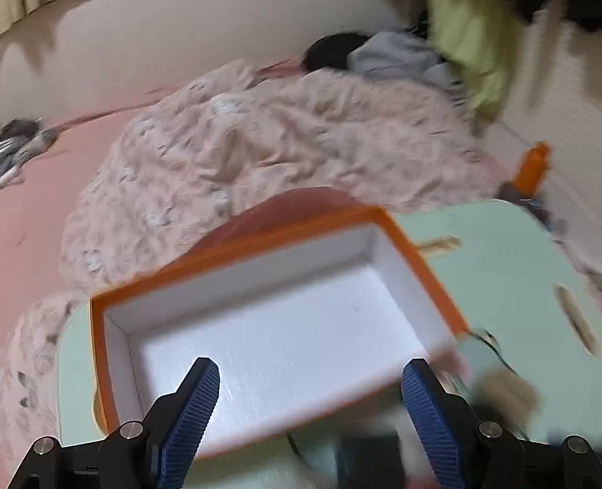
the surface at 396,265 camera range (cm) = 25.7
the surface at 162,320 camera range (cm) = 24.9
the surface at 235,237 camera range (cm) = 34.2
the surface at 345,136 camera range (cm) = 61.2
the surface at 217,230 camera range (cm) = 36.8
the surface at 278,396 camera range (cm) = 22.3
